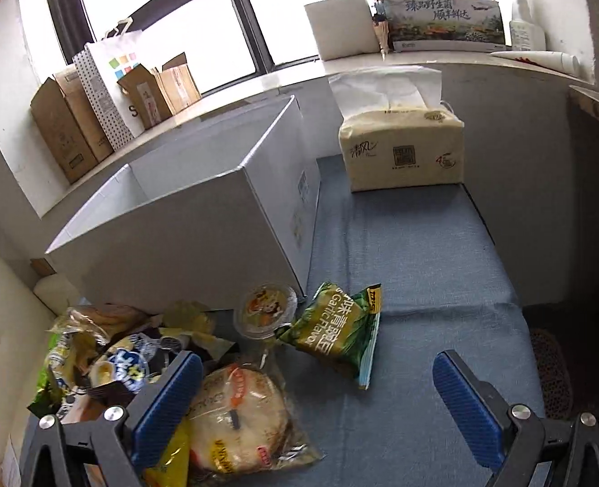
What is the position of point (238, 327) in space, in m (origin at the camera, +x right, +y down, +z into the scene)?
(-0.043, 0.058, 0.186)

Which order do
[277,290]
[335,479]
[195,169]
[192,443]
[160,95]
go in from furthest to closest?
[160,95] > [195,169] > [277,290] > [192,443] > [335,479]

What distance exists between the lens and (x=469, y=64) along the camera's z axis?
11.00 inches

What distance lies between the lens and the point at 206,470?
0.405 feet

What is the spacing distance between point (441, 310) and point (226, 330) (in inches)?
6.83

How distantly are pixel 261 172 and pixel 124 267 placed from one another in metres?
0.158

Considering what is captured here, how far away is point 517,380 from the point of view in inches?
4.61

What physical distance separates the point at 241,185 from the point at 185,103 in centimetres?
83.4

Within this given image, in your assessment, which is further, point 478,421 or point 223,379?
point 223,379

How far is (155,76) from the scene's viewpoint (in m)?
0.635

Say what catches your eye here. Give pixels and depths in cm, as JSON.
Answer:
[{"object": "matt blue woven-cloth worktop", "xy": [410, 250], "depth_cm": 22.7}, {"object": "green garlic-flavour packet", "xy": [335, 330], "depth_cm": 15.9}]

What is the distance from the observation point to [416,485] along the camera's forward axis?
0.314 feet

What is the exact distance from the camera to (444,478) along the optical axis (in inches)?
3.68

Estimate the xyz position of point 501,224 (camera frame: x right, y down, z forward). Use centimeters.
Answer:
(38.4, -4.8, 43.1)

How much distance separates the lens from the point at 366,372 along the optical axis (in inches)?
5.86

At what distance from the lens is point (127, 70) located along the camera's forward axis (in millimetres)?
671

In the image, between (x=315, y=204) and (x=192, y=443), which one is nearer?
(x=192, y=443)

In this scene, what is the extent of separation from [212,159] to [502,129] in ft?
1.435
